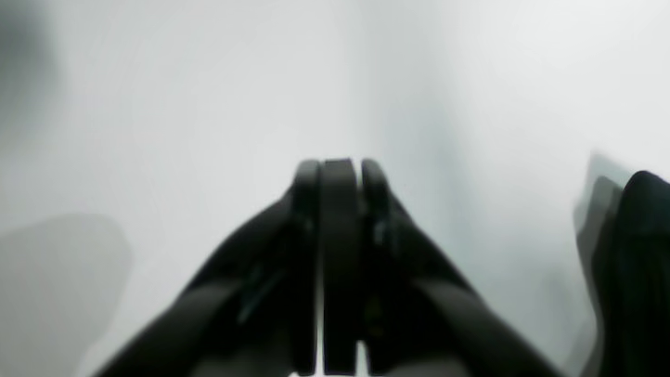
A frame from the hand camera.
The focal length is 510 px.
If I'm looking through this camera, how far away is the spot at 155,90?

Around 20.6 centimetres

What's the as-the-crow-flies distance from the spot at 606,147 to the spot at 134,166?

Around 25.2 centimetres

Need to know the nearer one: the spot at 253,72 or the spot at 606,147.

The spot at 253,72

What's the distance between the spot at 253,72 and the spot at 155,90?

Around 4.2 centimetres

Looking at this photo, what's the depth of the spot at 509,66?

Around 27.3 centimetres

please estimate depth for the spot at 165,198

Around 20.1 centimetres

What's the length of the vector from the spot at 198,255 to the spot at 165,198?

Around 2.6 centimetres

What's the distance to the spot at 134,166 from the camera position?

Around 19.8 centimetres

